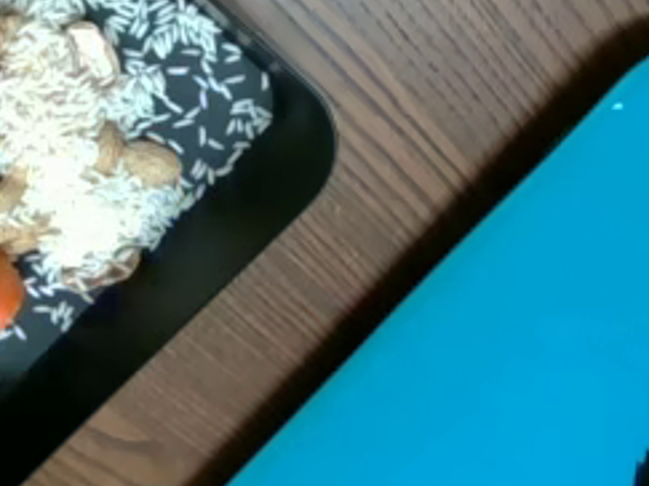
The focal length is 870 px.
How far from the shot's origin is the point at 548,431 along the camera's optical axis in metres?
0.388

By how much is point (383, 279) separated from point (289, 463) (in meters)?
0.089

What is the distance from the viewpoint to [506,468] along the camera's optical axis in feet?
1.289

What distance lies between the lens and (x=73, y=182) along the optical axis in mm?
264

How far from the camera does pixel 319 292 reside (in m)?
0.327

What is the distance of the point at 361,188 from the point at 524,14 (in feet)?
0.262

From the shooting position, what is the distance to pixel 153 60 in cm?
26.3

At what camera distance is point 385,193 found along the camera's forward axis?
0.313 m

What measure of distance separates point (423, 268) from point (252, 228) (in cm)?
8.7

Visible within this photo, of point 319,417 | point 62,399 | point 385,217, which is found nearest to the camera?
point 62,399

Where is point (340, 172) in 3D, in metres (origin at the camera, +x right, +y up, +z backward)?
(0.005, 0.025, -0.304)

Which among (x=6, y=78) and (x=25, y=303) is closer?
(x=6, y=78)

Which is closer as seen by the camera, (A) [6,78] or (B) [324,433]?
(A) [6,78]

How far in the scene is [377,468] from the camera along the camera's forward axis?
375mm

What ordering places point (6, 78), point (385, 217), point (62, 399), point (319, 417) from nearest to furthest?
point (6, 78)
point (62, 399)
point (385, 217)
point (319, 417)

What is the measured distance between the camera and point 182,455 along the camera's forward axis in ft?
1.148

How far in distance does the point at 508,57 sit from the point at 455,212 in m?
0.059

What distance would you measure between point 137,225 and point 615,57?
0.574ft

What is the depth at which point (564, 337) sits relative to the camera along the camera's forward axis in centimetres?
36.5

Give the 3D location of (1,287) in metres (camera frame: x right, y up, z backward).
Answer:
(-0.103, -0.014, -0.267)

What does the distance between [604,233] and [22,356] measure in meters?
0.221

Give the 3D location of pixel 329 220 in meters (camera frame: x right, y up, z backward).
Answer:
(0.001, 0.009, -0.313)
